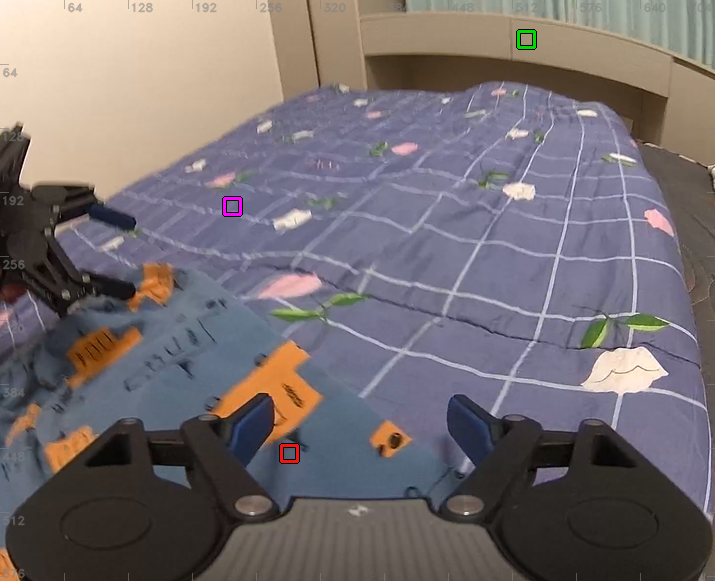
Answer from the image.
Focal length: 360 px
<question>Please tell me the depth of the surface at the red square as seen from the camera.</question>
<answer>Approximately 16.7 cm.</answer>
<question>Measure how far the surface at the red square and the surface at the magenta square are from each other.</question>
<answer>Approximately 36.3 cm.</answer>
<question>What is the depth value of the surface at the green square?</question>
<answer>Approximately 104.7 cm.</answer>
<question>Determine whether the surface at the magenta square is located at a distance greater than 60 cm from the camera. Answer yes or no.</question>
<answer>No.</answer>
